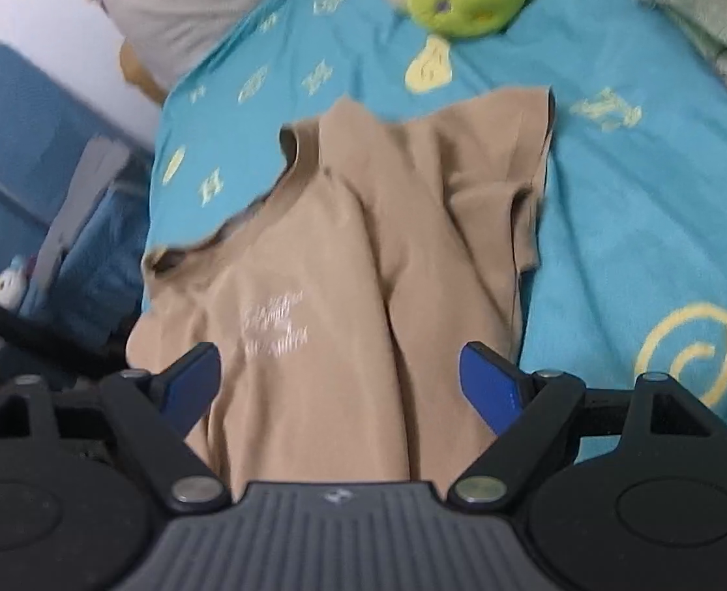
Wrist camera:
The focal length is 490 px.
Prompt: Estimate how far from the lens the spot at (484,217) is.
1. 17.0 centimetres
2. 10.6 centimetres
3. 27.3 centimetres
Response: 3

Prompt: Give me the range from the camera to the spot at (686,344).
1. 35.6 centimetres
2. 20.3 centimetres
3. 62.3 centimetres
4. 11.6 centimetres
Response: 2

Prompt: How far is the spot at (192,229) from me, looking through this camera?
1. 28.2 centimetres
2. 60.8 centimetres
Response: 2

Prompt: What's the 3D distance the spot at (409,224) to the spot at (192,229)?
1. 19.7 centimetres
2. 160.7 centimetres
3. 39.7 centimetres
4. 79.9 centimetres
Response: 3

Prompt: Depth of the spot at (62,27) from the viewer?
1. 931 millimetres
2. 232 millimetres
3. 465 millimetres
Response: 1

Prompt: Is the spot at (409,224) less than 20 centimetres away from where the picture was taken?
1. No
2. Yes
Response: 1

